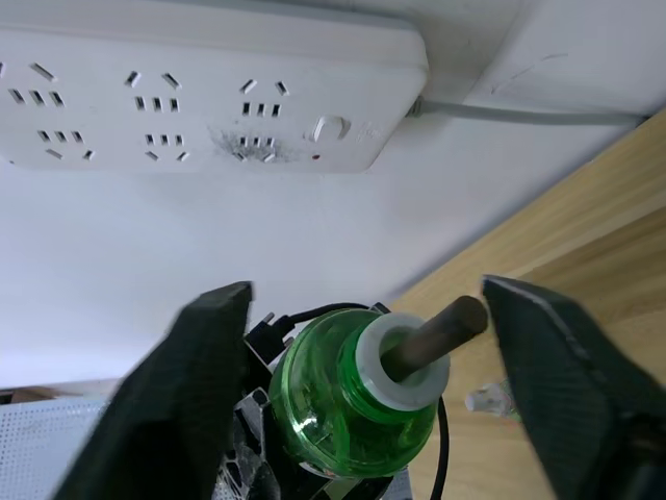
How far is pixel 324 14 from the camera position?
154 mm

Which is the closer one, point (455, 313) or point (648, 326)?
point (455, 313)

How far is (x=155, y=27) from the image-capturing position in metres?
0.131

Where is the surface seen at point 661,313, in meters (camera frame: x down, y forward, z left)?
(0.040, 0.273, -0.223)

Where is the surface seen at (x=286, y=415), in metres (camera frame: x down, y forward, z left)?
(0.046, 0.114, 0.014)

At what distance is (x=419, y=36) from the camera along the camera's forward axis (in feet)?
0.551

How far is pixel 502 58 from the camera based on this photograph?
20.4 centimetres

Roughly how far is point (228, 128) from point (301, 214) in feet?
0.542

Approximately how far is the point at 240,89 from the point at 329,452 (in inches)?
5.17

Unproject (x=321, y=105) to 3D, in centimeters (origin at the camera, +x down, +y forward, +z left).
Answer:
(-6.3, 17.3, 0.6)

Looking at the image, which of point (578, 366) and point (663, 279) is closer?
point (578, 366)

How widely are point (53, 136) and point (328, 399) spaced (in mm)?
155

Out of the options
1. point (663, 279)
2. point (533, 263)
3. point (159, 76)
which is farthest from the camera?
point (533, 263)

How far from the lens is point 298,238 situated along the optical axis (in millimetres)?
390

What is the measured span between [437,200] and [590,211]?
0.399ft

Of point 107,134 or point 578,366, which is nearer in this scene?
point 578,366

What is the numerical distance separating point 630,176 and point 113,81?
33.1cm

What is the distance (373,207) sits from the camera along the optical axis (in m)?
0.353

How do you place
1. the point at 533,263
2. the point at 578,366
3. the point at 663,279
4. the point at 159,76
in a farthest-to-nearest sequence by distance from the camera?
the point at 533,263 → the point at 663,279 → the point at 159,76 → the point at 578,366

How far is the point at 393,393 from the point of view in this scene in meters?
0.087

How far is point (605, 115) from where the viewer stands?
268 mm

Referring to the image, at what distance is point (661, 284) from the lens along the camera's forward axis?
0.272 metres

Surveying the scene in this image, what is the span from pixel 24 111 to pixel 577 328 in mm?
189
